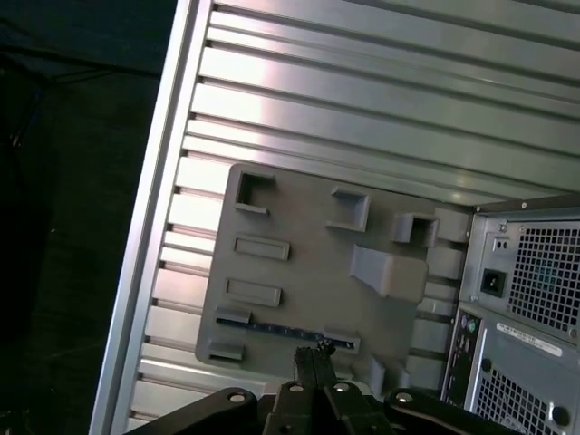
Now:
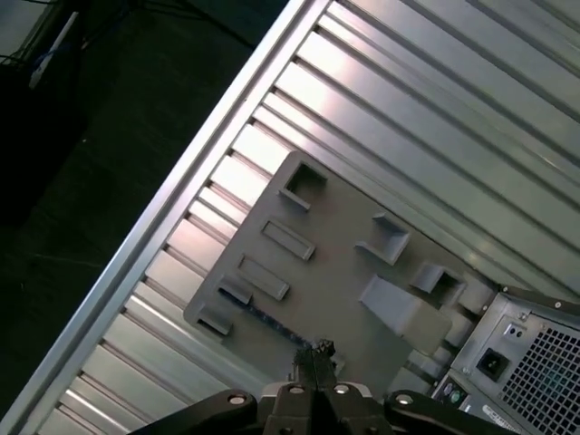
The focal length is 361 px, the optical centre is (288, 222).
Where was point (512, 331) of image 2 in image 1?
[498, 244]
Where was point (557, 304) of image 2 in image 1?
[523, 205]
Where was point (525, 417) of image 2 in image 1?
[534, 319]
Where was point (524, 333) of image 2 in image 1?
[509, 243]
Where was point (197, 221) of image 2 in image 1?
[173, 266]
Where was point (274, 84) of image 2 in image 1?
[190, 110]
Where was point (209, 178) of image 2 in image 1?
[167, 221]
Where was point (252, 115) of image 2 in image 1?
[182, 147]
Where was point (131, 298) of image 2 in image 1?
[142, 362]
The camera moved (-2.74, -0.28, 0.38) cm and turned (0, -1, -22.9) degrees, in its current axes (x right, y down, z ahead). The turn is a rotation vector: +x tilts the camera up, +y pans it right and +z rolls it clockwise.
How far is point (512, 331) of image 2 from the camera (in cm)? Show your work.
Same point in image 1: (498, 244)
Lens distortion: small
Corrected for the turn = (498, 244) rotated by (0, 1, 22.9) degrees = (481, 326)
Shift in x = 481 − 512 = -31 px
Pixels from centre = 481 − 288 = 193 px
Depth = (focal length × move right − pixels from centre × move ahead) ÷ shift = (361 × (-2.74) − 193 × 0.38) ÷ (-31) = (-989.14 − 73.34) ÷ (-31) = -1062.48 ÷ (-31) = 34.3 cm
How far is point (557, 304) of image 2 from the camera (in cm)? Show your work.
Same point in image 1: (523, 205)
Lens distortion: small
Corrected for the turn = (523, 205) rotated by (0, 1, 22.9) degrees = (520, 300)
Shift in x = 520 − 557 = -37 px
Pixels from centre = 520 − 288 = 232 px
Depth = (focal length × move right − pixels from centre × move ahead) ÷ shift = (361 × (-2.74) − 232 × 0.38) ÷ (-37) = (-989.14 − 88.16) ÷ (-37) = -1077.3 ÷ (-37) = 29.1 cm
